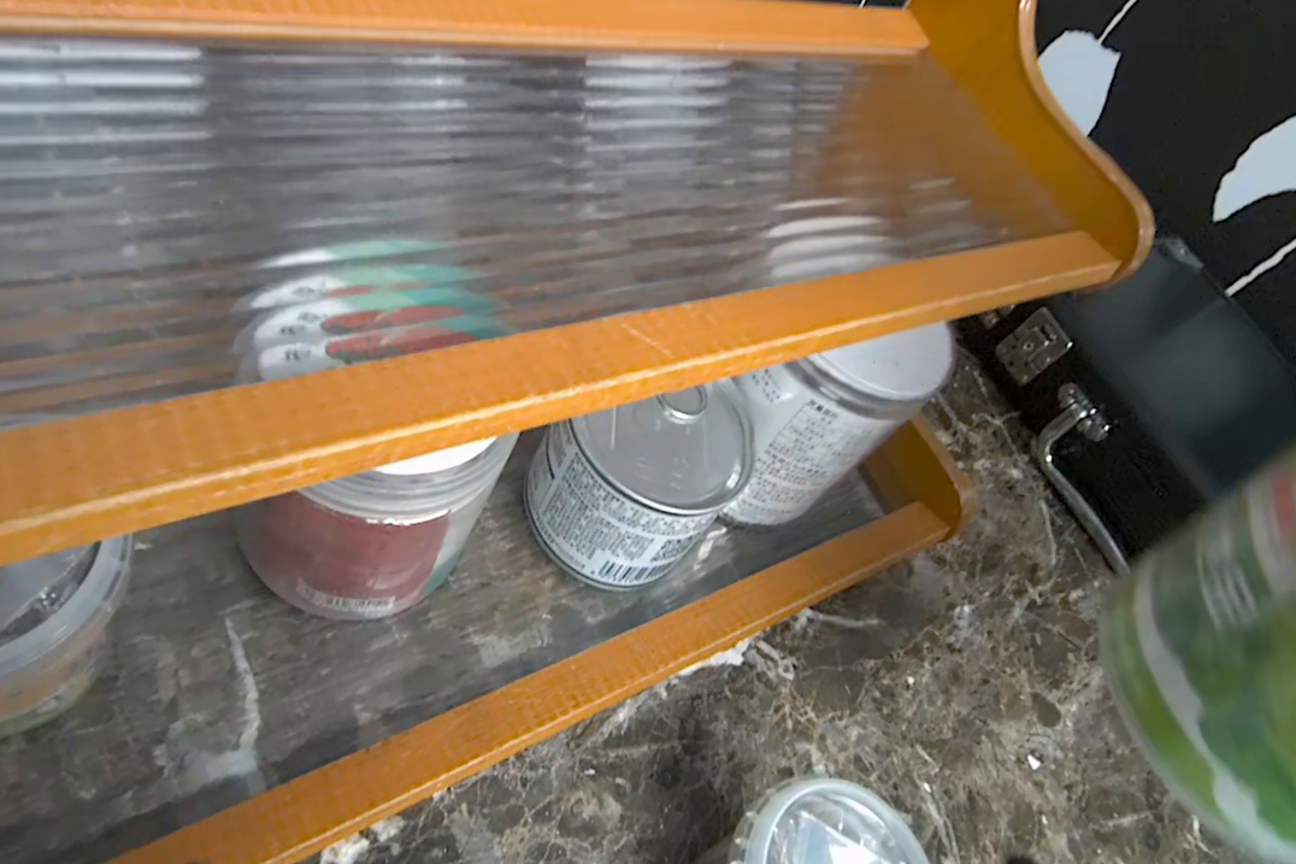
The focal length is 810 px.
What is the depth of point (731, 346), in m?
0.207
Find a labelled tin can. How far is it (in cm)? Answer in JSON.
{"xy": [634, 475], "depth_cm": 28.2}
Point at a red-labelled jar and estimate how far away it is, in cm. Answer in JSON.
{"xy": [353, 545], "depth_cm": 24.1}
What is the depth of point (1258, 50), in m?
0.569
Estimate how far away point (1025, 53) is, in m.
0.317
